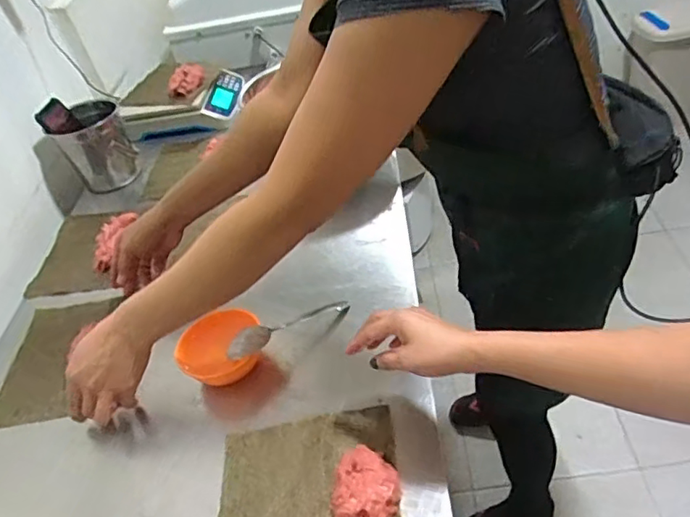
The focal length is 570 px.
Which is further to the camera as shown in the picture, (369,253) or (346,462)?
(369,253)

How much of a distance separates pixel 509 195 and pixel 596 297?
0.227m

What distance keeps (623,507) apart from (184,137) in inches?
49.85

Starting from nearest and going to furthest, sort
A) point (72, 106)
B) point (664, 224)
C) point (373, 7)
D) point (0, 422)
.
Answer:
point (373, 7)
point (0, 422)
point (72, 106)
point (664, 224)

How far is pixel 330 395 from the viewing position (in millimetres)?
672

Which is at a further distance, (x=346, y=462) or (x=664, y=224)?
(x=664, y=224)

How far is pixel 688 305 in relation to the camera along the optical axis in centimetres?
189.1

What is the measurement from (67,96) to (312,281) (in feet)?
2.251

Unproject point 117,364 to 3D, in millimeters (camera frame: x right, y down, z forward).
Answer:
(-248, 116, 647)

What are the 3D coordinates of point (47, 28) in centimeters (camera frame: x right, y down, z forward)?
(-55.4, -43.0, 111.2)

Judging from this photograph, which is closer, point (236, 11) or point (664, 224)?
point (236, 11)

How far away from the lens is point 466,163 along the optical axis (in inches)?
26.47

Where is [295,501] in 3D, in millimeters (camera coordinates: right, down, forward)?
(-50, 246, 584)

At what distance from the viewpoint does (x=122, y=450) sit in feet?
2.327

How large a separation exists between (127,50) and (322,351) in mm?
1070

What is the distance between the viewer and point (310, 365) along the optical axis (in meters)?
0.716

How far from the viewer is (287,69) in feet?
2.609

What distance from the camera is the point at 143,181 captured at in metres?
1.135

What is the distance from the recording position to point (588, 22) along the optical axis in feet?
1.919

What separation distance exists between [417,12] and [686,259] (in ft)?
5.882

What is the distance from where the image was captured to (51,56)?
1121mm

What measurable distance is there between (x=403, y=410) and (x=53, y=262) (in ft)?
2.074

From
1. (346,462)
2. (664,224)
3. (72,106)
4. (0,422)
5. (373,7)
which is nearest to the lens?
(373,7)
